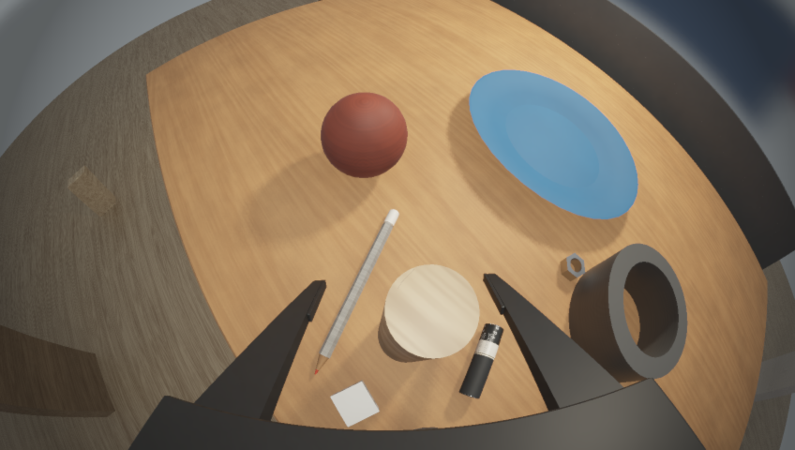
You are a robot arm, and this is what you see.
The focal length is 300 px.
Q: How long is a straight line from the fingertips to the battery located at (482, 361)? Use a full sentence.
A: The distance from the fingertips to the battery located at (482, 361) is 7.2 centimeters.
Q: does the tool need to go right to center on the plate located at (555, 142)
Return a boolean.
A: true
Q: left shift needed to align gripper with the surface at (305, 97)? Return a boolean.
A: true
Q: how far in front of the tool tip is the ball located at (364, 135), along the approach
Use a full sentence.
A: Looking down the gripper's axis, the fingertips are behind the ball located at (364, 135) by 3.9 centimeters.
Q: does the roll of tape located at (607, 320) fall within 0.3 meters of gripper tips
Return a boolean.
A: true
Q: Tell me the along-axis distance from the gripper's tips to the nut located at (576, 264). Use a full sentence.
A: Measured along the approach axis, the fingertips are short of the nut located at (576, 264) by 3.9 centimeters.
